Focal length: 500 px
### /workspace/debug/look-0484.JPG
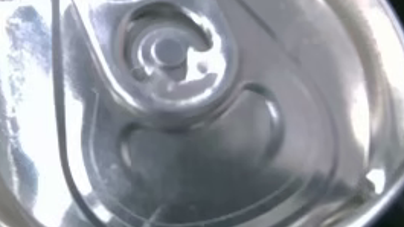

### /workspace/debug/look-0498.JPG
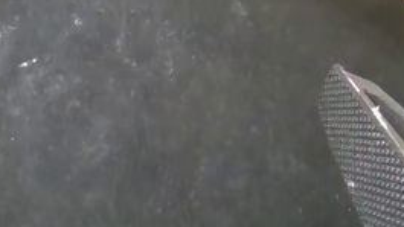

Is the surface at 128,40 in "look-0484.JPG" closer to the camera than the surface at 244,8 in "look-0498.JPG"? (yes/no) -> Yes
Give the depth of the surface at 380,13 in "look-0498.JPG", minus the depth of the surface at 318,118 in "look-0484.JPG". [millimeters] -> 151
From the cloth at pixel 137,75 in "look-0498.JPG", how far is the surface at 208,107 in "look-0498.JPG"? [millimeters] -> 40
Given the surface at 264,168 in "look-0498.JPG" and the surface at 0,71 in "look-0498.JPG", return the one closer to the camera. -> surface at 264,168 in "look-0498.JPG"
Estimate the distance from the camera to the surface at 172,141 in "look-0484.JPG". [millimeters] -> 85
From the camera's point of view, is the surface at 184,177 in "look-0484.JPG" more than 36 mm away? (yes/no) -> Yes
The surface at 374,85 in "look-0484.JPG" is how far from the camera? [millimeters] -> 96
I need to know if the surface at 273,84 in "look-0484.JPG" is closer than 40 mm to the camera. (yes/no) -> No
